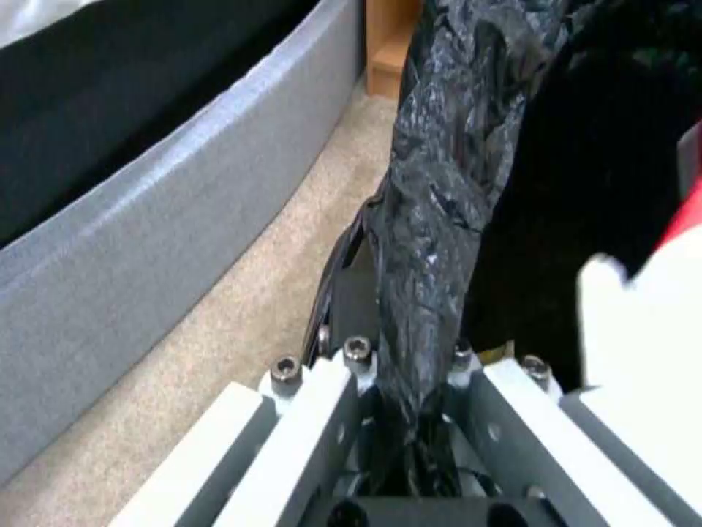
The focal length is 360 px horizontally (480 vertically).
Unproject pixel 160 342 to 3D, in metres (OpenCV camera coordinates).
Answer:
(-0.279, 0.089, 0.519)

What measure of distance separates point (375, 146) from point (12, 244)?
588 mm

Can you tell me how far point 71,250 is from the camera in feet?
1.26

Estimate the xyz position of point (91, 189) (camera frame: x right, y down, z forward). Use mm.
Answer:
(-309, -65, 419)

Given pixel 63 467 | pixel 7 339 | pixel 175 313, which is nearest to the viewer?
pixel 7 339

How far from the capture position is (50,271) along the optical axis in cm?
37.5

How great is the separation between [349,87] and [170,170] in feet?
1.61

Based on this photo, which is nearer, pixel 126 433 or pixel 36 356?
pixel 36 356

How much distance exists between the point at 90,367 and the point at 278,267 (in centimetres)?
27.3

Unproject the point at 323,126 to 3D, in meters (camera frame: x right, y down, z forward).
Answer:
(-0.055, -0.207, 0.726)

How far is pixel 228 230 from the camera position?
1.831 ft

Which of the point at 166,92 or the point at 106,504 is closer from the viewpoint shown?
the point at 106,504

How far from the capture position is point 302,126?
65.0cm

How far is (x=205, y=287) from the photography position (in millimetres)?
554

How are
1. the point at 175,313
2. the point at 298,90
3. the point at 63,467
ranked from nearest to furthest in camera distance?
the point at 63,467 < the point at 175,313 < the point at 298,90

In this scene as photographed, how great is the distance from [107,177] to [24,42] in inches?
5.10

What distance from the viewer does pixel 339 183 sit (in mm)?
696

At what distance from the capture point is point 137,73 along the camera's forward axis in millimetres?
421

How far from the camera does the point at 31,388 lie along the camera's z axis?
0.40 metres

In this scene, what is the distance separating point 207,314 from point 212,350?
53mm

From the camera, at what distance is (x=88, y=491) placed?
1.359ft

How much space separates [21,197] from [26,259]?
49 mm

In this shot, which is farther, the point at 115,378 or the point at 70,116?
the point at 115,378
